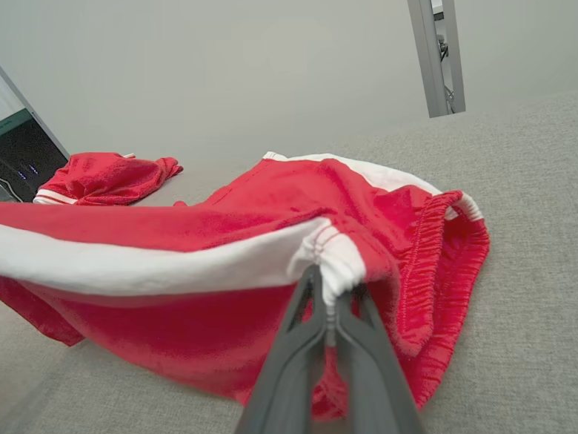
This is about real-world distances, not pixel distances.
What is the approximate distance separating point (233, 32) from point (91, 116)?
49.3cm

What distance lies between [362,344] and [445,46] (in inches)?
27.18

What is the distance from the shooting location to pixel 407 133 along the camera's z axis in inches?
15.21

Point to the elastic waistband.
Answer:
(433, 269)

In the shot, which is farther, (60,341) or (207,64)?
(207,64)

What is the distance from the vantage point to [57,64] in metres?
0.936

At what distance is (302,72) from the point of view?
2.404 ft

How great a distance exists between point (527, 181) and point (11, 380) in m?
0.421

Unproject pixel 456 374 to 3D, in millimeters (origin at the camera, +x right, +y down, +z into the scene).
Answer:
(76, 71, 154)

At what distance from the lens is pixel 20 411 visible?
0.268 m

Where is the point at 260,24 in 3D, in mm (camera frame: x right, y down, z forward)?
(-51, -357, 708)

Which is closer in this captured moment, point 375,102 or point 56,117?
point 375,102

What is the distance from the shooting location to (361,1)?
0.624 metres

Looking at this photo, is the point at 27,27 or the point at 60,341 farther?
the point at 27,27

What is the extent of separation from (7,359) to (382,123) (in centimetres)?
66.9

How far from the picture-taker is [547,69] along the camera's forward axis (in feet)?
1.908

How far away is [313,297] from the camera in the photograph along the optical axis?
88mm

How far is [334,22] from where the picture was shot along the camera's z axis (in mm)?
659
